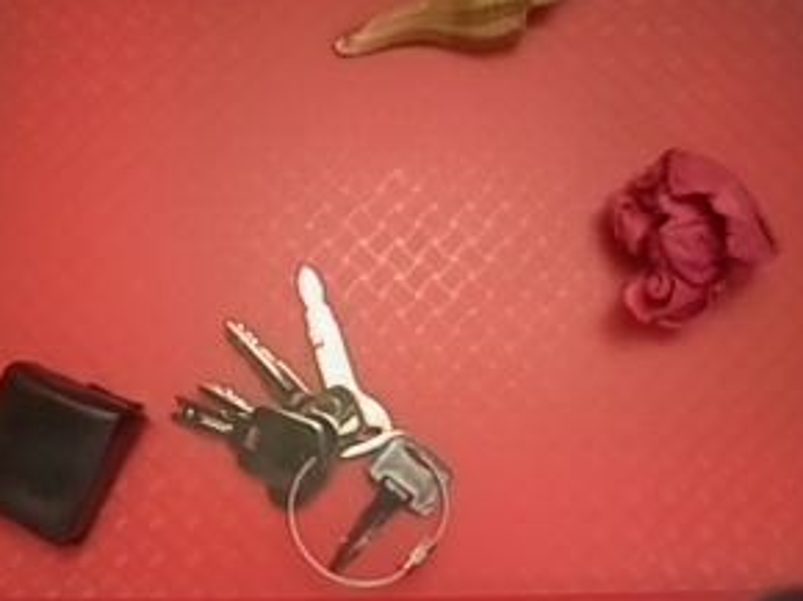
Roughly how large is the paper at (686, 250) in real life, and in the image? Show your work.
Physical span ≈ 4.5 cm
Endpoints: (629, 180), (722, 294)
Span in pixels = √((722 − 629)² + (294 − 180)²) = 147 px
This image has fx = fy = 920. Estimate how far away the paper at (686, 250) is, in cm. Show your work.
Distance = focal length × physical span ÷ span in pixels = 920 × 4.5 ÷ 147 = 28.2 cm
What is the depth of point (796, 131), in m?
0.307
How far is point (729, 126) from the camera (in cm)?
30.6
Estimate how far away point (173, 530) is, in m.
0.290
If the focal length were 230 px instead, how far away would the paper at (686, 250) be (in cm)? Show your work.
Distance = focal length × physical span ÷ span in pixels = 230 × 4.5 ÷ 147 = 7.0 cm
